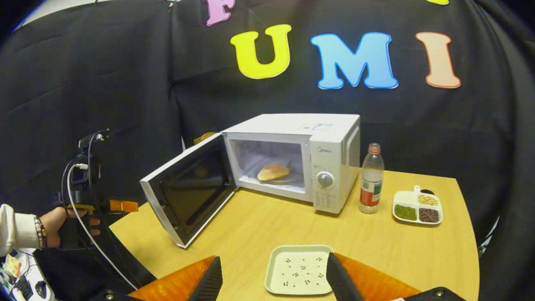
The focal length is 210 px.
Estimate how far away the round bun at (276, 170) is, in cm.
75.5
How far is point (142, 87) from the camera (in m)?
0.99
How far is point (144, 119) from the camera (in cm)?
107.5
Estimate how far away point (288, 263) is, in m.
0.43
